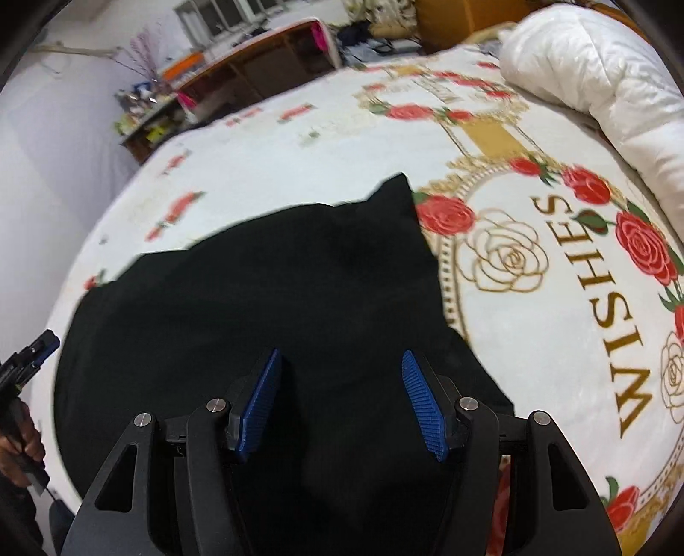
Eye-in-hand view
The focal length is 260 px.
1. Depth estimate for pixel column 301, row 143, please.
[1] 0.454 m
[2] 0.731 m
1
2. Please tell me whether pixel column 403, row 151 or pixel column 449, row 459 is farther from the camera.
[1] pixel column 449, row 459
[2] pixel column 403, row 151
2
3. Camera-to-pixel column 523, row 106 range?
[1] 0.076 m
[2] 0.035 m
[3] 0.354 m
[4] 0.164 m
3
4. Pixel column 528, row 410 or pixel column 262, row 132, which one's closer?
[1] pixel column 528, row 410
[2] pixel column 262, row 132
1
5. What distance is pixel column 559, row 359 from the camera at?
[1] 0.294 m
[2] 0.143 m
2
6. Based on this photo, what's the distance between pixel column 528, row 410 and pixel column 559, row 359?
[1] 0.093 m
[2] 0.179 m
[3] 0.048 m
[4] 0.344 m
3
